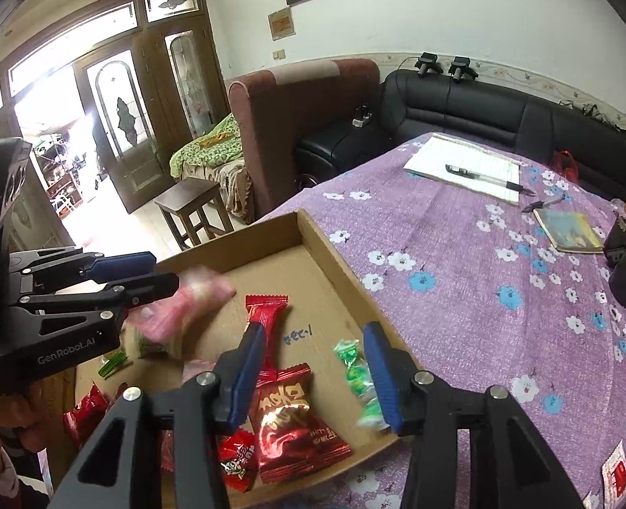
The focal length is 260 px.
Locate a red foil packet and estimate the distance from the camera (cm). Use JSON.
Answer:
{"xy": [291, 422], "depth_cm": 12.5}

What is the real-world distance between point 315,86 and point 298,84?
109mm

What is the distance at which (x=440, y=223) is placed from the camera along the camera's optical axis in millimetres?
269

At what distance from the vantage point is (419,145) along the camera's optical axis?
435 millimetres

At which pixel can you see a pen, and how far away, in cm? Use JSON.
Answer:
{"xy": [463, 171], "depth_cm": 34.0}

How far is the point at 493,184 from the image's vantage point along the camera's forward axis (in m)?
0.32

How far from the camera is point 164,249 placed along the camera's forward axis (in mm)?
1704

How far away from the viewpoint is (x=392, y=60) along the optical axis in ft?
4.20

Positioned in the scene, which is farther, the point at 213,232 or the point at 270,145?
the point at 213,232

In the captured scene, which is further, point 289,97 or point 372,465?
point 289,97

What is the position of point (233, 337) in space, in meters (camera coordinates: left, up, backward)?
(0.064, -0.066, -0.194)

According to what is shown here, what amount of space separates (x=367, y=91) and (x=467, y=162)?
1.33 m

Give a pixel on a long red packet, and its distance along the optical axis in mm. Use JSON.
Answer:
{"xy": [266, 312], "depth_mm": 187}

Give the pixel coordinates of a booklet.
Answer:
[570, 229]

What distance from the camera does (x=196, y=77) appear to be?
2.28 metres

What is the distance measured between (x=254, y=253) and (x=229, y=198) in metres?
1.41

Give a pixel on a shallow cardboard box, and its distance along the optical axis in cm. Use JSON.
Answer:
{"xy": [338, 271], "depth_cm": 19.7}

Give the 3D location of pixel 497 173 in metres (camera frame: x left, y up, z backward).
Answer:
(-0.306, 0.138, -0.338)

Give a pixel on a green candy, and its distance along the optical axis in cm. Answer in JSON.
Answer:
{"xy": [356, 373], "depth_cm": 15.8}

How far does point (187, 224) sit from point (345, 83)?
3.737ft

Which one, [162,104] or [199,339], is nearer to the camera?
[199,339]

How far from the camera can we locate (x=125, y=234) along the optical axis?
2.02 m

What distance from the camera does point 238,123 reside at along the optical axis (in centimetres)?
112.1
